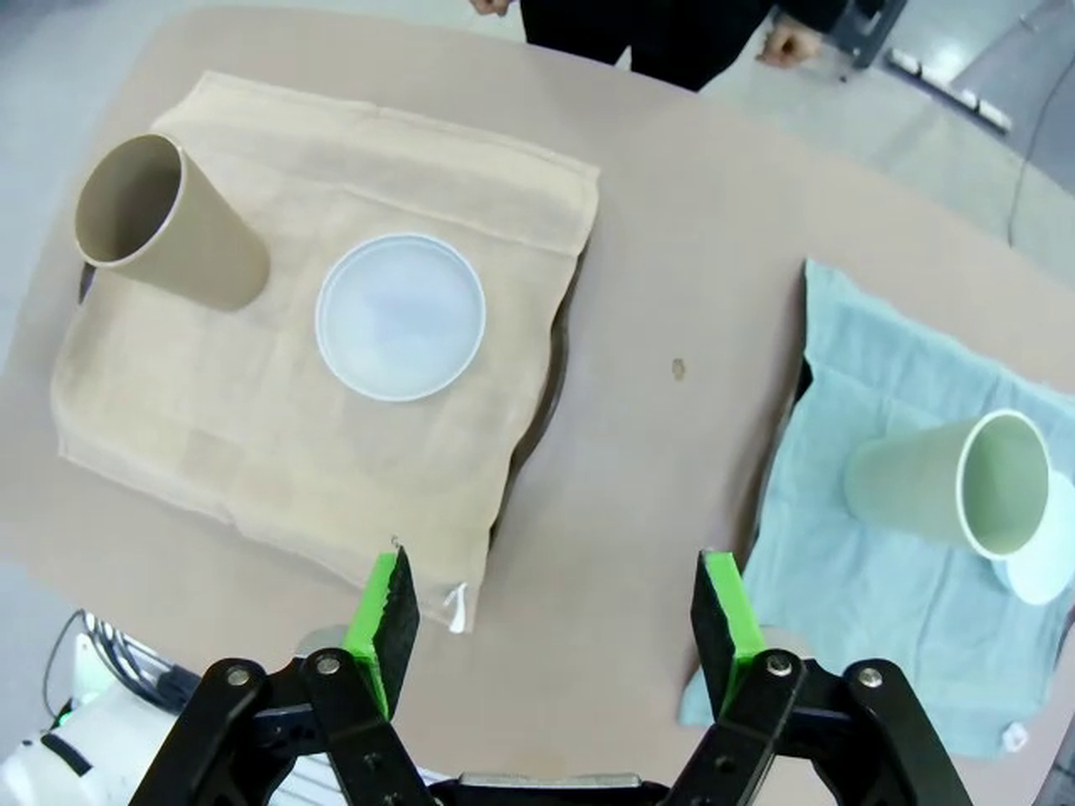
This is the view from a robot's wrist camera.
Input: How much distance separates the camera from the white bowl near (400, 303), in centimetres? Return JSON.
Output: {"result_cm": 42.0}
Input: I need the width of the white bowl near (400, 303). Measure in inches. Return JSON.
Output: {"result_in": 4.7}
